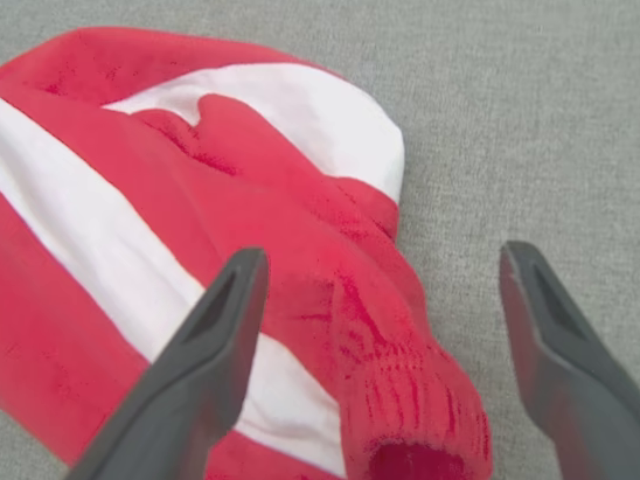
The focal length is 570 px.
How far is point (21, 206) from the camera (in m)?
0.185
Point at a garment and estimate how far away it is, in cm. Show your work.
Pixel: (46, 192)
Edges: (48, 445), (324, 70)
Apparent span = √((324 - 48)² + (445 - 70)²) = 466 px
Actual span ≈ 15.6 cm
Distance = focal length · actual span / apparent span = 570 · 15.6 / 466 = 19.1 cm
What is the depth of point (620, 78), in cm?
20.9
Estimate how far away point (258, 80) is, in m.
0.216
